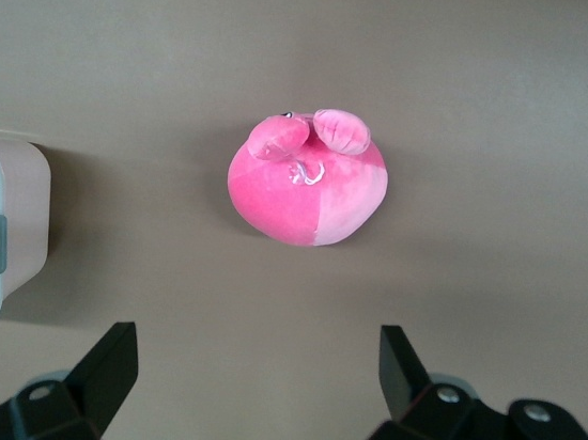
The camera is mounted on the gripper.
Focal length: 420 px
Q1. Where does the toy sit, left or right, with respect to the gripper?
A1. right

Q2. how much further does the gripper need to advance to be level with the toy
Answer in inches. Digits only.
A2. 10

